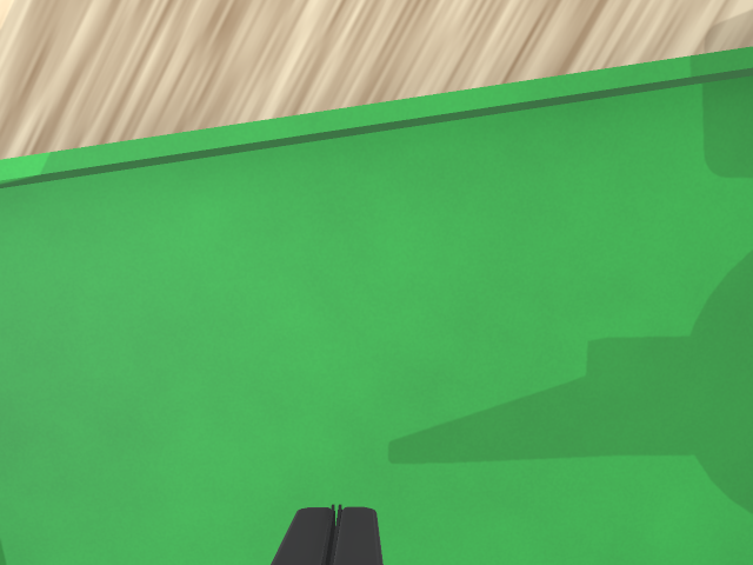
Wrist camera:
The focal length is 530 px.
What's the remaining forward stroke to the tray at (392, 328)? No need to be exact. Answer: ~23 millimeters
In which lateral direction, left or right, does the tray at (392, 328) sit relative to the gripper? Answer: right
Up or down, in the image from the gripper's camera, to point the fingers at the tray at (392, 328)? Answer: up
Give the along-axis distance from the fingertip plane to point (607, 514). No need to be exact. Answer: ~23 millimeters
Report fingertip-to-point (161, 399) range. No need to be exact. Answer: ~52 millimeters
